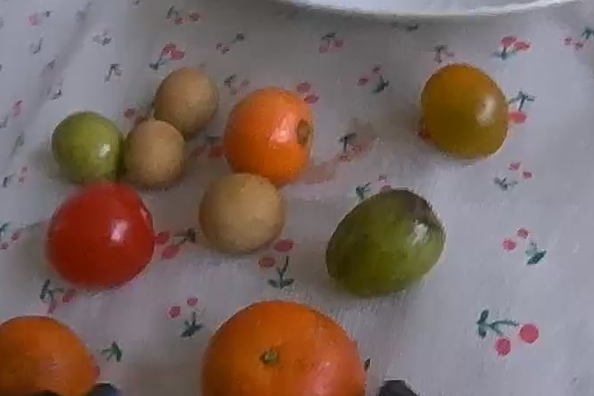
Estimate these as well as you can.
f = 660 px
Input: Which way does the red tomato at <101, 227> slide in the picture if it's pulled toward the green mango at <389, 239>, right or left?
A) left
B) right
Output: B) right
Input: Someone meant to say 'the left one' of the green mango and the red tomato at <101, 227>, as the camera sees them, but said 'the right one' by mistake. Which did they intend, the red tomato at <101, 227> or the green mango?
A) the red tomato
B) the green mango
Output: A) the red tomato
